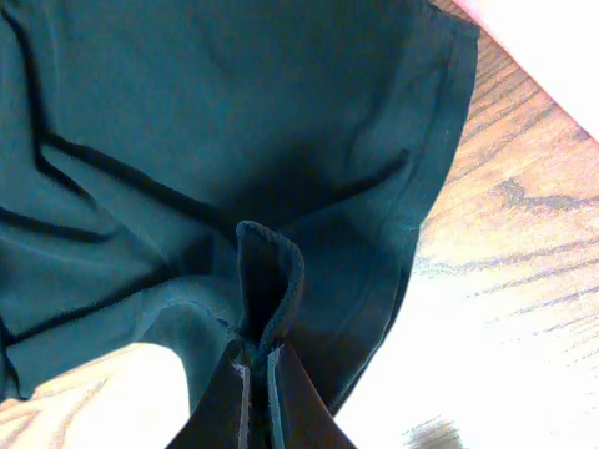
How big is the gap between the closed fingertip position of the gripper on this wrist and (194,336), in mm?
205

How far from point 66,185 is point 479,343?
0.319 metres

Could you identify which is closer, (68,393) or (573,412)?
(573,412)

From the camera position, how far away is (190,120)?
28.3 centimetres

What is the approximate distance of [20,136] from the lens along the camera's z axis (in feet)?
0.972

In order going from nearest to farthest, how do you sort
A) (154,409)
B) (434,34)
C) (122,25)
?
(434,34) < (122,25) < (154,409)

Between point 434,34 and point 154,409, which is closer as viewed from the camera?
point 434,34

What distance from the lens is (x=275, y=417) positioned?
6.4cm

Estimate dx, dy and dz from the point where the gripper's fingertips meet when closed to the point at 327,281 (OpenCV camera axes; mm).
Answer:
(27, 1, 163)

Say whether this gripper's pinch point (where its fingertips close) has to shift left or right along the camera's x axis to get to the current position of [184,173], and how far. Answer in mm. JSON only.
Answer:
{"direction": "left", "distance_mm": 74}

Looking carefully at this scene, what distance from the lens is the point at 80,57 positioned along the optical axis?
29.0 centimetres

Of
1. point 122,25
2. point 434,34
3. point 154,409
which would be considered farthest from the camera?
point 154,409

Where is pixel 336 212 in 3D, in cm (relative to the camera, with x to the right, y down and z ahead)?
(2.3, -0.8, 26.8)

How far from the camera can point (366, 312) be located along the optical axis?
0.263 metres

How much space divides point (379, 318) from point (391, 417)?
74 mm

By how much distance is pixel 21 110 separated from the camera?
29.5 cm

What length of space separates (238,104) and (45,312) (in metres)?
0.230

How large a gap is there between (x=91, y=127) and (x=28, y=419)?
0.257 meters

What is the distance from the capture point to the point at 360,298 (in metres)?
0.262

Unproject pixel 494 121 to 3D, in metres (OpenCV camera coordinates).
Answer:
(0.121, -0.064, 0.264)

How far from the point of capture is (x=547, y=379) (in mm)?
269

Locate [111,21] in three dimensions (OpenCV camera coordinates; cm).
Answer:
(-13.9, -15.0, 28.5)

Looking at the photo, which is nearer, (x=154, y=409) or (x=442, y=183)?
(x=442, y=183)

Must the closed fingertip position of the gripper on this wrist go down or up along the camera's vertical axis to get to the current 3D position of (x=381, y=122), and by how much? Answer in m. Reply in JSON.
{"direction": "up", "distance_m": 0.099}

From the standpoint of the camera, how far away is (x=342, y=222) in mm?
267

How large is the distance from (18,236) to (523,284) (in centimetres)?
37.1

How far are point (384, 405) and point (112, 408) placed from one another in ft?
0.698
